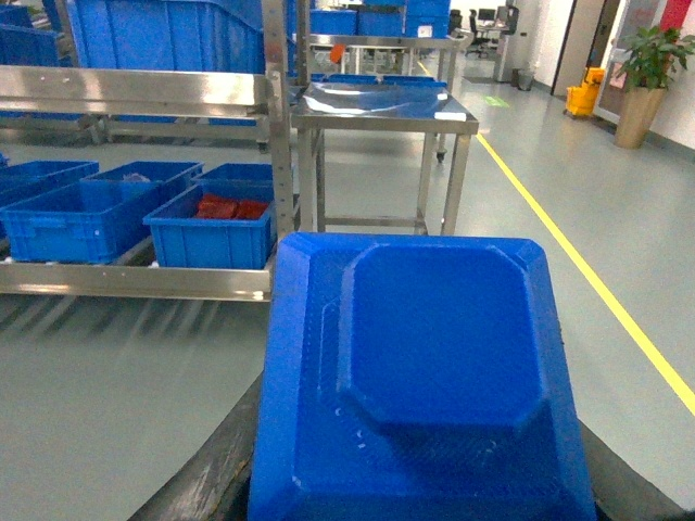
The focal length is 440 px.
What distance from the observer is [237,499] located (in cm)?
6.1

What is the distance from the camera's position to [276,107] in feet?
3.844

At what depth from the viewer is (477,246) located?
70mm

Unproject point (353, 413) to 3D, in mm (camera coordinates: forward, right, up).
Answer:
(60, -1, -19)

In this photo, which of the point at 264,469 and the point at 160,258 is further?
the point at 160,258

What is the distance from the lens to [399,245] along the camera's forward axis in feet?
0.222

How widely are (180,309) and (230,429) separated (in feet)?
5.971

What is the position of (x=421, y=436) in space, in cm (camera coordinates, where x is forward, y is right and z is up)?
(6.0, 0.9, -2.3)

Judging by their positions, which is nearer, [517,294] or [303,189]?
[517,294]

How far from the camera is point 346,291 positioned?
0.208 ft

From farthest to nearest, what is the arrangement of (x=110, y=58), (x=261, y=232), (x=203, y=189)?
(x=203, y=189) > (x=261, y=232) > (x=110, y=58)

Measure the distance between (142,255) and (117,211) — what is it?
0.158 meters

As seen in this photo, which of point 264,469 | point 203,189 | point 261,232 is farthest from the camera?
point 203,189

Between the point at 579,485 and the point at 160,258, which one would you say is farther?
the point at 160,258

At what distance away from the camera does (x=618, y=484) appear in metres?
0.066

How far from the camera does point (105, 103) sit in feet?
3.409

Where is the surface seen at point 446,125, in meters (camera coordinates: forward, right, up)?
(1.271, 0.259, 0.423)

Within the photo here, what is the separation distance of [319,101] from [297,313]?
149.2 cm

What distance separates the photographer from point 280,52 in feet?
3.618

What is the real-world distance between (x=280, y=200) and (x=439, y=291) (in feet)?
4.243

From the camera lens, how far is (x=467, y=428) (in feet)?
0.190

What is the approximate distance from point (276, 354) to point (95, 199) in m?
1.901

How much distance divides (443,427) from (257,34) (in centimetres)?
155.2
